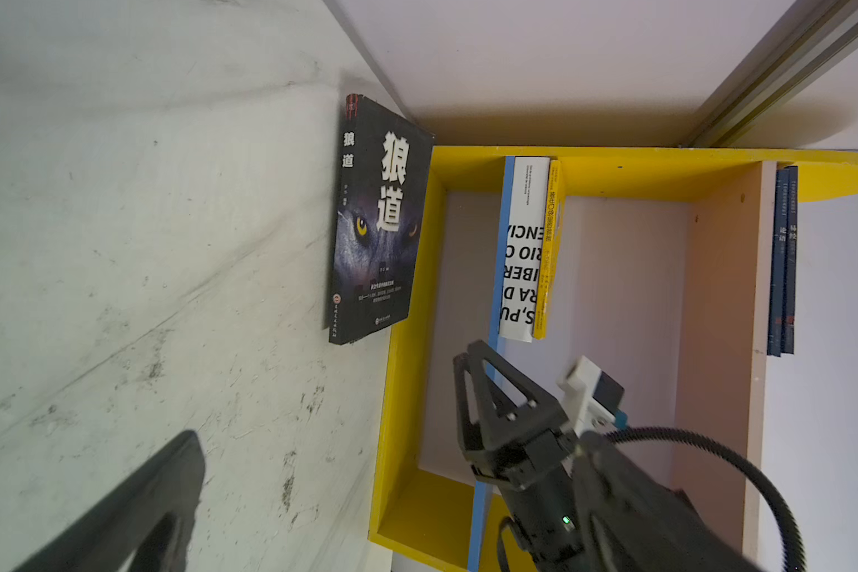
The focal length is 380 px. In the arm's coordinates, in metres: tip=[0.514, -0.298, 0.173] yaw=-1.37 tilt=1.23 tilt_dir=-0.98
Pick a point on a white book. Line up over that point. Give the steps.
White book: at (519, 271)
Spot straight below the gripper: (28, 366)
Error right in the image ≈ 0.414 m
Error up in the image ≈ -0.027 m (as if seen from straight overhead; perspective puts the point's pixel above the landing spot)
Image right, in the arm's axes = (cos(yaw), sin(yaw)) = (cos(-1.37), sin(-1.37)) = (0.199, -0.980)
Image up, in the arm's axes = (-sin(yaw), cos(yaw)) = (0.980, 0.199)
Move = error right × image right + error up × image up = 0.414 × (0.199, -0.980) + (-0.027) × (0.980, 0.199) = (0.056, -0.411) m
Target = tip + move = (0.514, -0.298) + (0.056, -0.411) = (0.570, -0.709) m
Distance to move = √(0.056² + (-0.411)²) = 0.415 m
Lined up before the move (within 0.02 m)? 0.415 ≥ 0.02, so no
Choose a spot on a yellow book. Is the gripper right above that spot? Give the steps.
Yellow book: at (553, 218)
Spot straight below the gripper: (28, 366)
Error right in the image ≈ 0.426 m
Error up in the image ≈ 0.036 m
Image right, in the arm's axes = (cos(yaw), sin(yaw)) = (cos(-1.37), sin(-1.37)) = (0.199, -0.980)
Image up, in the arm's axes = (-sin(yaw), cos(yaw)) = (0.980, 0.199)
Move = error right × image right + error up × image up = 0.426 × (0.199, -0.980) + 0.036 × (0.980, 0.199) = (0.120, -0.410) m
Target = tip + move = (0.514, -0.298) + (0.120, -0.410) = (0.634, -0.708) m
Distance to move = √(0.120² + (-0.410)²) = 0.427 m
Lined up (within 0.02 m)? 0.427 ≥ 0.02, so no
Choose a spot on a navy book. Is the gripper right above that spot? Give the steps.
Navy book: at (386, 149)
Spot straight below the gripper: (28, 366)
Error right in the image ≈ 0.270 m
Error up in the image ≈ 0.105 m
Image right, in the arm's axes = (cos(yaw), sin(yaw)) = (cos(-1.37), sin(-1.37)) = (0.199, -0.980)
Image up, in the arm's axes = (-sin(yaw), cos(yaw)) = (0.980, 0.199)
Move = error right × image right + error up × image up = 0.270 × (0.199, -0.980) + 0.105 × (0.980, 0.199) = (0.157, -0.244) m
Target = tip + move = (0.514, -0.298) + (0.157, -0.244) = (0.671, -0.542) m
Distance to move = √(0.157² + (-0.244)²) = 0.290 m
Lined up (within 0.02 m)? 0.290 ≥ 0.02, so no
